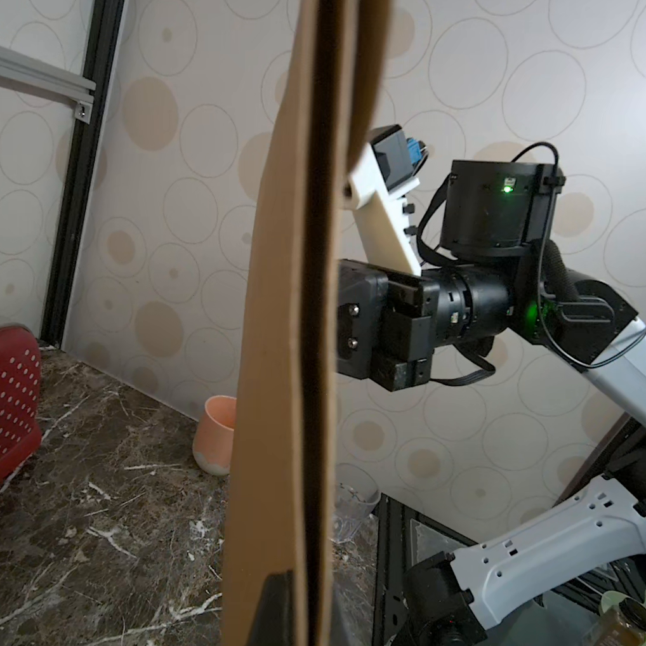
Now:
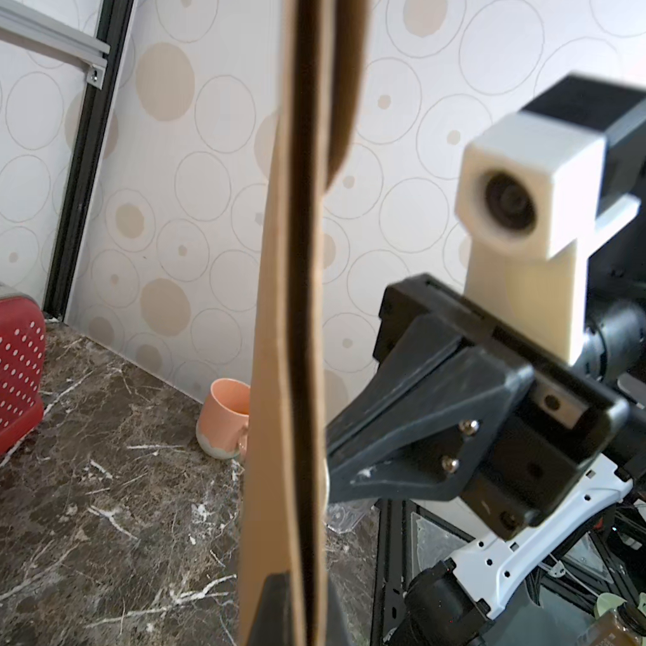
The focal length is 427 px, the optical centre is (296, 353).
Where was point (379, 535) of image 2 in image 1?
[378, 544]
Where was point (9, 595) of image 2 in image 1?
[10, 618]
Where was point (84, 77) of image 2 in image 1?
[72, 113]
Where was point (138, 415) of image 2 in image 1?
[134, 436]
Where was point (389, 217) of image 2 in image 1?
hidden
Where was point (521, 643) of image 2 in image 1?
[525, 645]
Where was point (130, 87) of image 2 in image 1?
[116, 120]
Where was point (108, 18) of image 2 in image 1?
[93, 57]
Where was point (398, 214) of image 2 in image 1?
hidden
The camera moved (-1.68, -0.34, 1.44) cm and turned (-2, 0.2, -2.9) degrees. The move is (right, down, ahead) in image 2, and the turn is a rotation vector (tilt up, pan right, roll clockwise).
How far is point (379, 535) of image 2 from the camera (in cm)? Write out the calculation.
Match in image 1: (378, 544)
Lens distortion: small, but non-square pixels can throw off triangulation
Depth by eye ≈ 69.0 cm
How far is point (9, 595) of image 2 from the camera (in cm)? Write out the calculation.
Match in image 1: (10, 618)
Lens distortion: small, but non-square pixels can throw off triangulation
Depth by eye ≈ 40.5 cm
